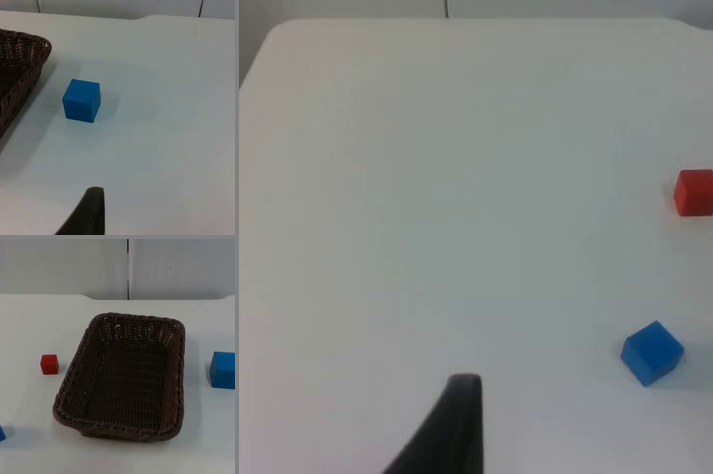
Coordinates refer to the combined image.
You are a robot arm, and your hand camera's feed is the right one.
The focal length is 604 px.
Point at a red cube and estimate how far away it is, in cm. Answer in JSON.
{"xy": [697, 193], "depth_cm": 51.3}
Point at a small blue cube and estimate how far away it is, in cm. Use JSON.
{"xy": [651, 352], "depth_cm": 41.8}
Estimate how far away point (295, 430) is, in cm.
41.6
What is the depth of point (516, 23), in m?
0.742
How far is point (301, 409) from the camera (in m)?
0.426
